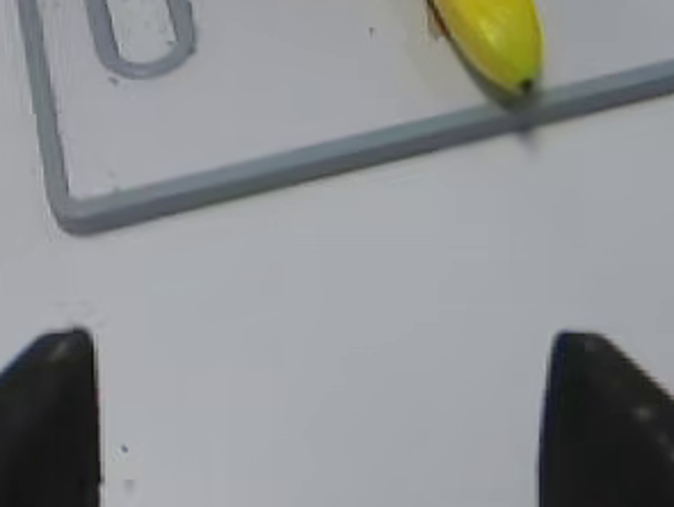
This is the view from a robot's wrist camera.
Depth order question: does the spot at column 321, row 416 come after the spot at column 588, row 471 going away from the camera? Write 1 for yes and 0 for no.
1

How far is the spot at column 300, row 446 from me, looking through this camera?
I'd say 0.360 meters.

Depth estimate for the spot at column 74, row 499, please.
Somewhere near 0.111 meters.

